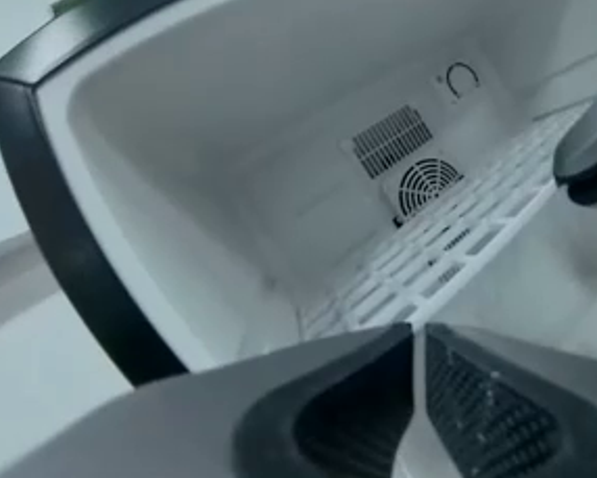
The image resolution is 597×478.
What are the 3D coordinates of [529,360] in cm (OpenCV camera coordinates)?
(5.7, 3.6, 6.7)

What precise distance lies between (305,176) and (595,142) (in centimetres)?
25.0

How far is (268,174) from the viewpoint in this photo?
0.31 m

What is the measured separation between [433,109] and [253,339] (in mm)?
296

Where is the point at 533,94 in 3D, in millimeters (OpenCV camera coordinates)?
(262, -163, 265)

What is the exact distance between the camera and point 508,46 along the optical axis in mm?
254

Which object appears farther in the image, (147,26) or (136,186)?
(136,186)

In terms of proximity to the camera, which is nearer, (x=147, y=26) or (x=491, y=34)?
(x=147, y=26)

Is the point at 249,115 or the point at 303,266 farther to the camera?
the point at 303,266

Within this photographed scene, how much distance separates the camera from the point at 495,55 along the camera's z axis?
0.28 m

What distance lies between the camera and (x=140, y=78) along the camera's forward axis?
11.3cm

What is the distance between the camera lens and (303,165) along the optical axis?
1.019 ft

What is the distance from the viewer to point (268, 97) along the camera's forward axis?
0.20 m

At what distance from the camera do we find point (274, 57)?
0.15 meters

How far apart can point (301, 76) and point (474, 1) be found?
6.56 inches

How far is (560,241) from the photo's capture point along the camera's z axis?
0.33m

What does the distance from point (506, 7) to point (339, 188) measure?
0.27 metres
